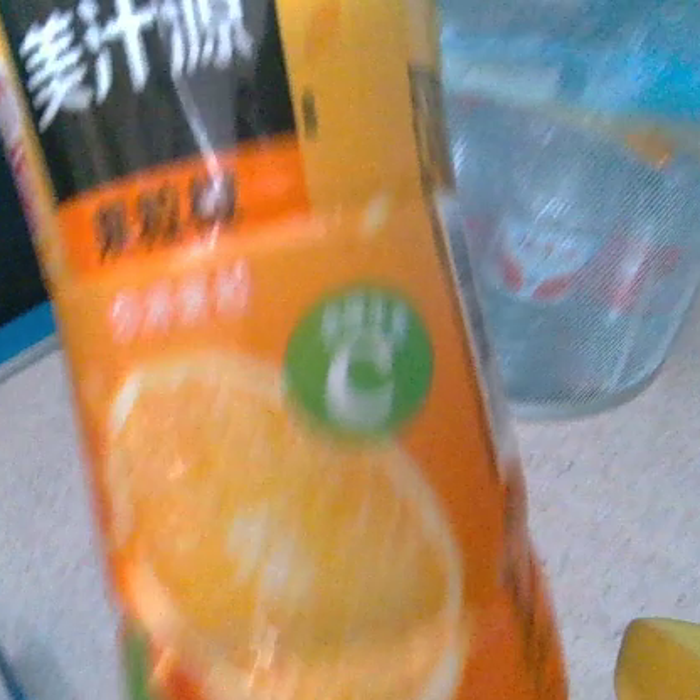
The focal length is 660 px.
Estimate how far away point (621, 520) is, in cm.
40.8
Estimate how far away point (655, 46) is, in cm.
28.6
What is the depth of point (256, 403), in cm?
6.9
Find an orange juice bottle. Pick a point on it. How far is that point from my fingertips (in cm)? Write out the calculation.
Where the fingertips would meet: at (300, 655), depth ≈ 9.3 cm
Orange juice bottle: at (229, 164), depth ≈ 6.6 cm
Forward = object depth - fingertip depth = 6.6 - 9.3 = -2.7 cm
Right of the fingertips ≈ -0.7 cm
Down from the fingertips ≈ -5.9 cm
Distance = √(forward² + right² + down²) = √((-2.7)² + (-0.7)² + (-5.9)²) = 6.5 cm
